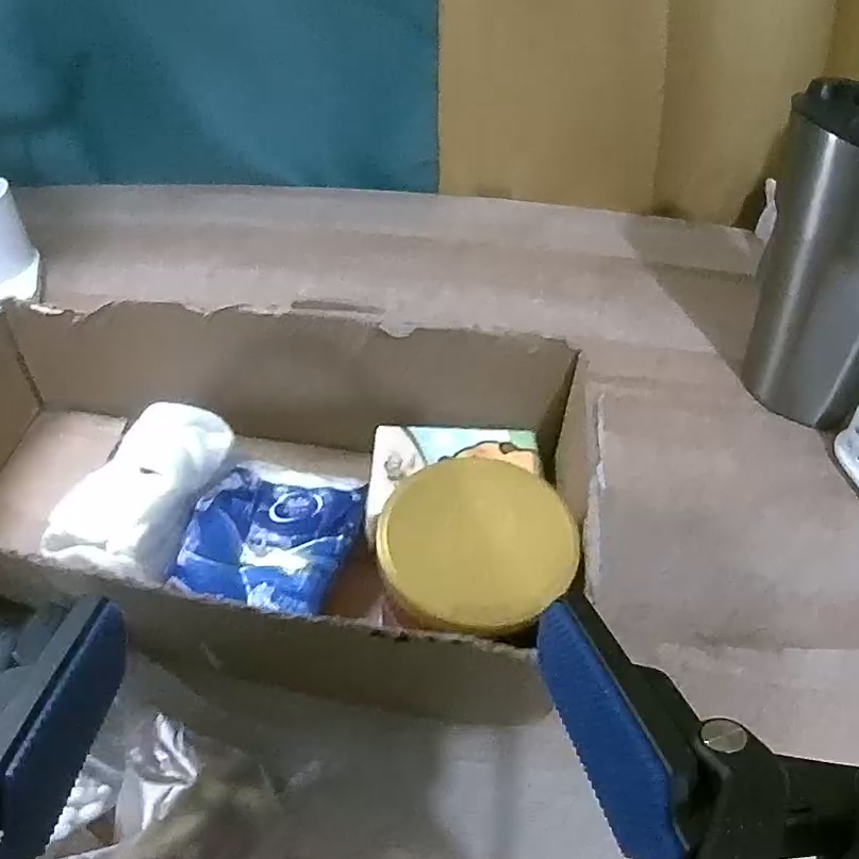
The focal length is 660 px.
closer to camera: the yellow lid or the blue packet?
yellow lid
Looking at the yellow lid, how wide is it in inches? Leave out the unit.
2.2
